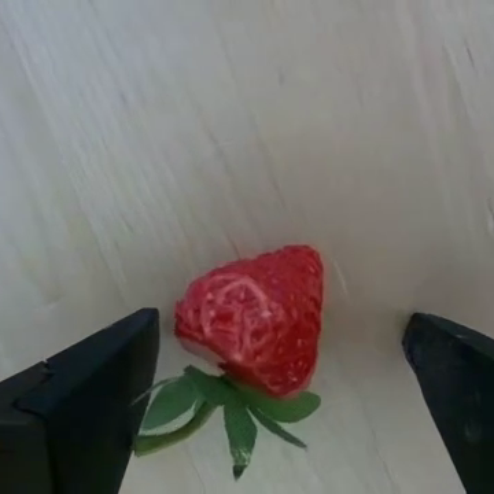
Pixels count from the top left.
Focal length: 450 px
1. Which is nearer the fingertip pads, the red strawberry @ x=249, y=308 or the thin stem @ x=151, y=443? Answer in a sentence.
Relative to the fingertips, the closer of the red strawberry @ x=249, y=308 and the thin stem @ x=151, y=443 is the red strawberry.
